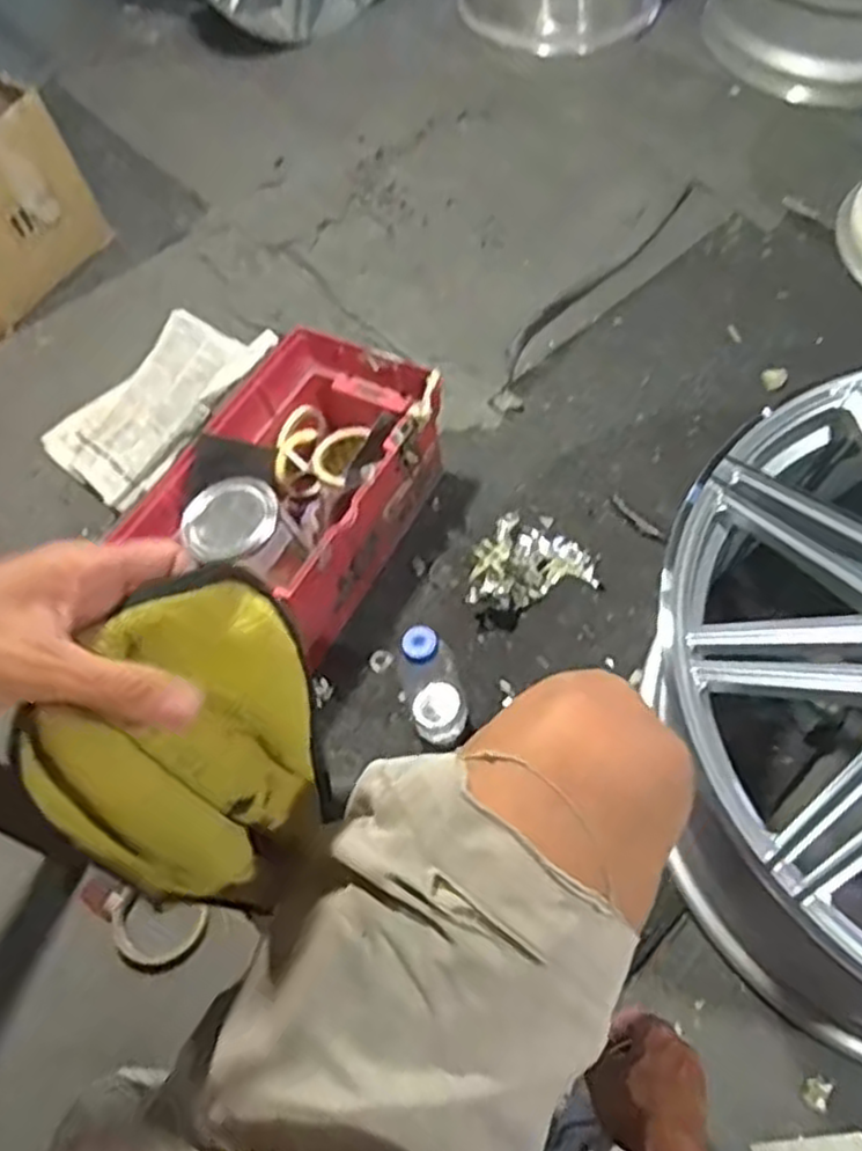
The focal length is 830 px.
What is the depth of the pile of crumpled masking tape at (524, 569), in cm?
94.9
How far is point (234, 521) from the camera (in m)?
0.857
